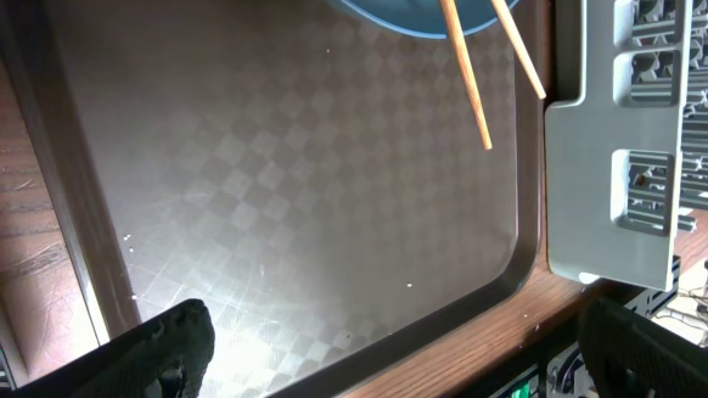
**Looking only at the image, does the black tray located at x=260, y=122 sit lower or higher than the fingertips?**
higher

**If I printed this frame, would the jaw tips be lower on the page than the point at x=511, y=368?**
no

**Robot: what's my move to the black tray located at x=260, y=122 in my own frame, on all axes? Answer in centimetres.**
6.7 centimetres to the left, then 0.9 centimetres up, then 12.4 centimetres forward

